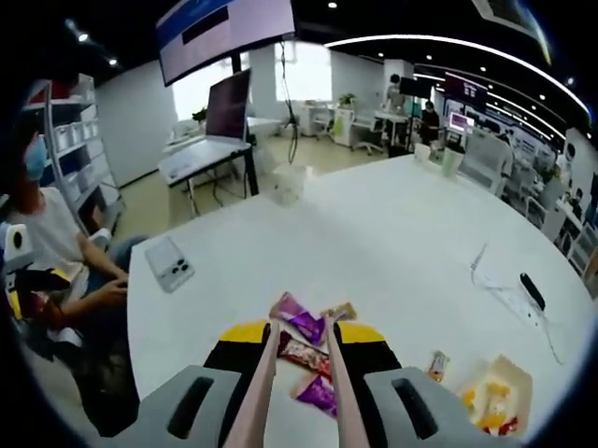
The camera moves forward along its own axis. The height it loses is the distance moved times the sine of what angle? ~37 deg
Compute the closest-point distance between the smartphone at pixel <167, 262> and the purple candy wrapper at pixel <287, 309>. ~15.2 centimetres
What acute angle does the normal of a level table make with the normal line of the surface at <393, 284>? ~0 deg
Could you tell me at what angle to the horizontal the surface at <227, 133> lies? ~76 deg
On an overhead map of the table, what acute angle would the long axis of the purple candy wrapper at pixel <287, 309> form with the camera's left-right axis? ~44 deg
